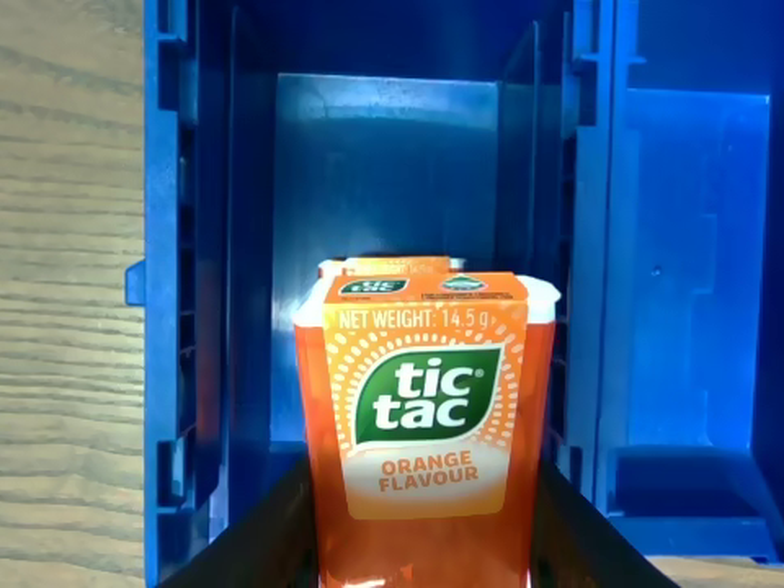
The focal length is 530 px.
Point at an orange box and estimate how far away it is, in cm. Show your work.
Pixel: (423, 343)
Edge pixels: (307, 430), (541, 430)
Size in the image = 541 - 307 = 234 px
Actual size ≈ 3.4 cm
Depth = focal length * actual size / size in the image = 530 * 3.4 / 234 = 7.7 cm
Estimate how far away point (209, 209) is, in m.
0.120
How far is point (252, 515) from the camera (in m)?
0.074
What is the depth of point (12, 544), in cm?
18.9
